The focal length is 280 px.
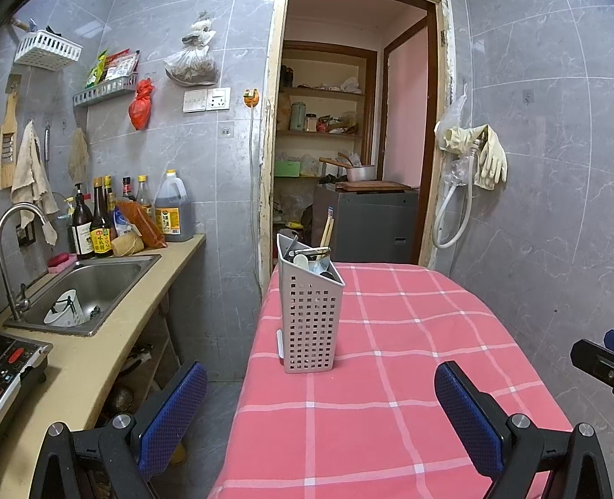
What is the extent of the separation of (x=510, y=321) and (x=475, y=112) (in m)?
0.865

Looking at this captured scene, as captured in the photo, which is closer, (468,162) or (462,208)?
(468,162)

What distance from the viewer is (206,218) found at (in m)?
0.964

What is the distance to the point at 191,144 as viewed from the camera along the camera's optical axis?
0.872 m

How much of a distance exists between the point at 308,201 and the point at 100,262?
1722 millimetres

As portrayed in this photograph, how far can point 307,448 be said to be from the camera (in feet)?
0.718

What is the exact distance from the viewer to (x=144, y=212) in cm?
74.1

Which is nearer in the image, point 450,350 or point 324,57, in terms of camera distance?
point 450,350

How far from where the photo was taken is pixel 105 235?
0.713m

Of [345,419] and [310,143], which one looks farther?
[310,143]

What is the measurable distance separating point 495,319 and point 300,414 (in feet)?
1.491

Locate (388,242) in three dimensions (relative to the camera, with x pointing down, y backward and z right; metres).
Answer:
(-0.044, -1.517, 0.460)

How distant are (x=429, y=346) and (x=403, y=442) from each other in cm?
21.4

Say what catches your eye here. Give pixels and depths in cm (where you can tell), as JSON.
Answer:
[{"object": "steel sink", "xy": [89, 286], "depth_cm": 67.0}, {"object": "grey perforated utensil holder", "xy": [310, 319], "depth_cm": 32.6}, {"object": "open doorway", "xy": [352, 161]}, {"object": "pink checked cloth", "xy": [379, 397], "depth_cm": 29.4}, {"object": "counter", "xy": [103, 331], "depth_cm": 38.2}]

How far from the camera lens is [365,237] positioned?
1476 mm

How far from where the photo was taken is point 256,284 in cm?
108.1

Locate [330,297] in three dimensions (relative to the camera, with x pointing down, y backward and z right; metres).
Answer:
(0.056, -0.319, 0.027)

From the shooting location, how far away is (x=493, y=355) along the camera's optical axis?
36.2 centimetres
